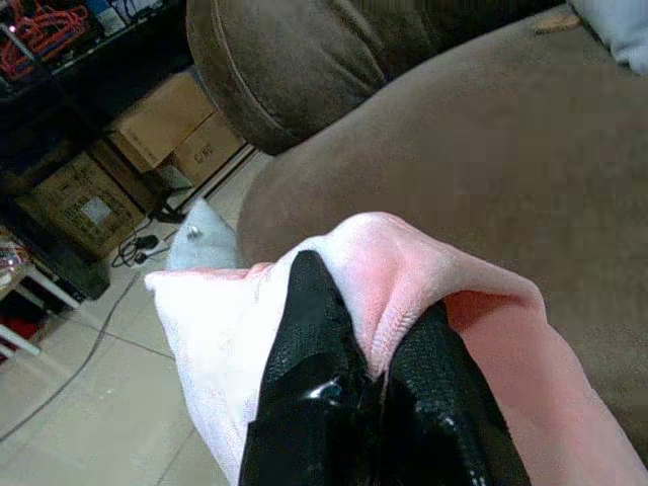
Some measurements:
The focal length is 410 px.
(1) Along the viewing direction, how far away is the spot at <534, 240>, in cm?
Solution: 24 cm
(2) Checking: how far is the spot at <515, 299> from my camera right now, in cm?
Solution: 10 cm
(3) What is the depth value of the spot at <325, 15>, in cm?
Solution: 56 cm
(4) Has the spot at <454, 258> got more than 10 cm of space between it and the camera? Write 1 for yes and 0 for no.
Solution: 0
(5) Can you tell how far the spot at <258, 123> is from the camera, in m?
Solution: 0.58 m
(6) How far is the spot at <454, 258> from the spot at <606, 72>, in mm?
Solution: 320 mm
